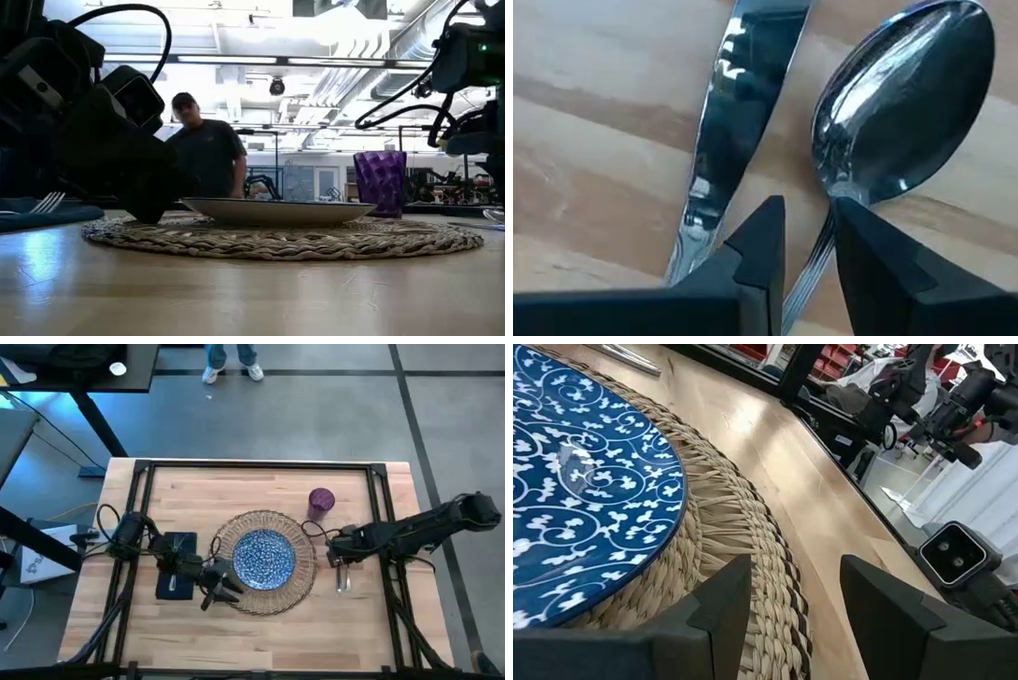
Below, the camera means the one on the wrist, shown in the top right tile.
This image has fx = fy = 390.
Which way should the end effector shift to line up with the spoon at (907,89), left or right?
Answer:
right
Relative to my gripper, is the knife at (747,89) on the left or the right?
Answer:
left
